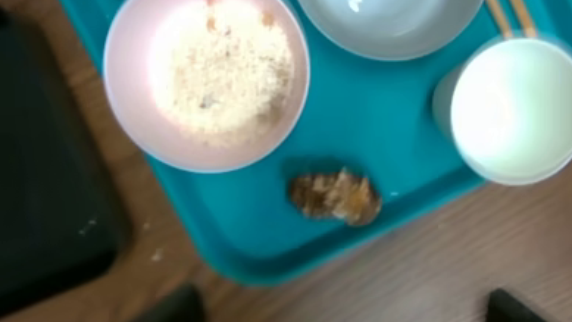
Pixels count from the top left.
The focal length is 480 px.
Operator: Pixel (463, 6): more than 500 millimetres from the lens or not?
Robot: no
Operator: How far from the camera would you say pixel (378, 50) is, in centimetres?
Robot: 29.8 centimetres
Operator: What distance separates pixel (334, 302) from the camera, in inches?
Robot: 13.9 inches
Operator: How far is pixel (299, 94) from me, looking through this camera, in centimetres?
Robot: 29.2 centimetres
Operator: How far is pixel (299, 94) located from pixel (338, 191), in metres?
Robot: 0.069 metres
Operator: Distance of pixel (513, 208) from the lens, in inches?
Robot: 13.0 inches
